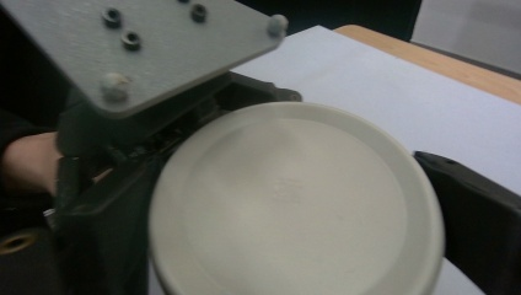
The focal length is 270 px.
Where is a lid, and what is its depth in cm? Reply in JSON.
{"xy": [295, 209], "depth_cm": 7.1}
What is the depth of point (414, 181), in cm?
7.4
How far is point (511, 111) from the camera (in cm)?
32.7
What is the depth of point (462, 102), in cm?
35.0
